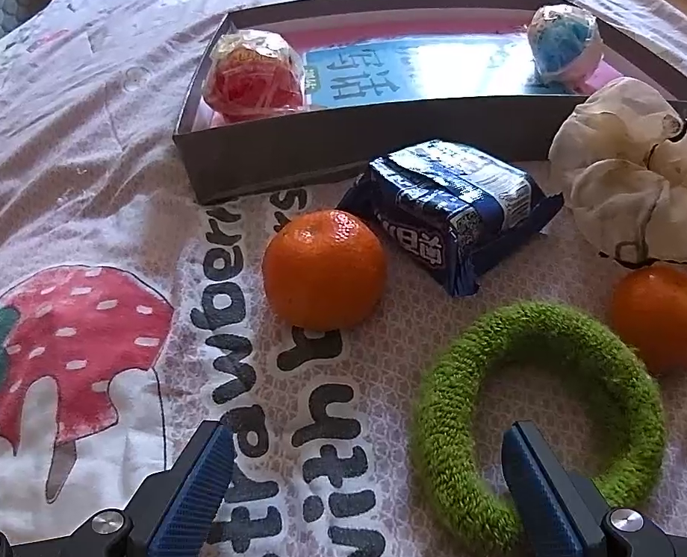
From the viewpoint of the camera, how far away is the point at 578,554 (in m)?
0.062

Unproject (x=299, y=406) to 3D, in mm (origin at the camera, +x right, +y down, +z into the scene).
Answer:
(-14, 39, 137)

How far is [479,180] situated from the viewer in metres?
0.159

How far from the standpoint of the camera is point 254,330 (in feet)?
0.509

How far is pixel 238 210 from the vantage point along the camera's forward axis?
20.0 cm

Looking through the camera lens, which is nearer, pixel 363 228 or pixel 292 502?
pixel 292 502

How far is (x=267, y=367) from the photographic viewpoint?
146 millimetres

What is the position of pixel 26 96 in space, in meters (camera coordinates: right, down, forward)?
(-0.310, -0.181, 0.346)

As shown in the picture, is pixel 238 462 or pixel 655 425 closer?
pixel 655 425

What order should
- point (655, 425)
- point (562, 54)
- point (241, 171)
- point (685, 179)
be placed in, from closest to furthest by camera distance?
point (655, 425), point (685, 179), point (241, 171), point (562, 54)

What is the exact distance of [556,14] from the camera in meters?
0.230

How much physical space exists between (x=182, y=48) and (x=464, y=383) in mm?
370

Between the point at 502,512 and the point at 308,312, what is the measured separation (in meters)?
0.080

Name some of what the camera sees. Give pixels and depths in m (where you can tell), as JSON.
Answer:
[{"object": "cream scrunchie", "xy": [641, 181], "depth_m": 0.140}, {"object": "grey box", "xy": [305, 148], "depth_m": 0.199}, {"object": "red ball", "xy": [253, 77], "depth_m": 0.209}, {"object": "blue ball", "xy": [563, 36], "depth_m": 0.225}, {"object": "blue snack pack", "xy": [451, 211], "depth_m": 0.142}, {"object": "green fuzzy ring", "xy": [537, 416]}]

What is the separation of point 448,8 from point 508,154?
0.230 metres

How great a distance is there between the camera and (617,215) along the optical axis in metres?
0.137

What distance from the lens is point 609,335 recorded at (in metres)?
0.119

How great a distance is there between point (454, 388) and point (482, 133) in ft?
0.432
